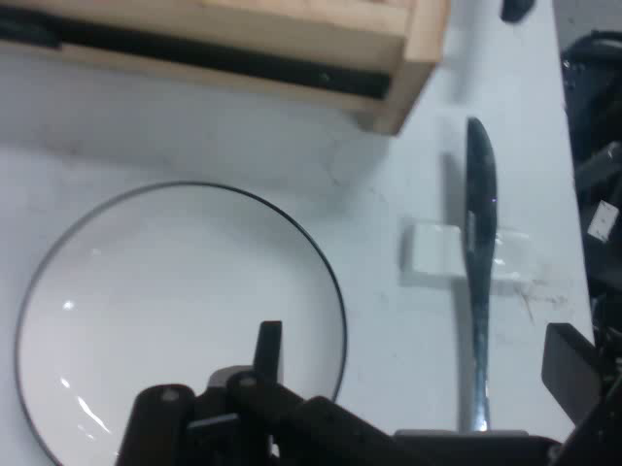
lens-to-point at (539,329) distance:
13.7 inches
the point at (545,92) vs the point at (406,116) farther:
The point at (545,92)
distance camera to the point at (475,155):
13.5 inches
camera range to the point at (191,346):
13.4 inches
Distance (the point at (191,346), the point at (371,317)):
4.2 inches
deeper object, the point at (324,52) vs the point at (371,317):
The point at (371,317)
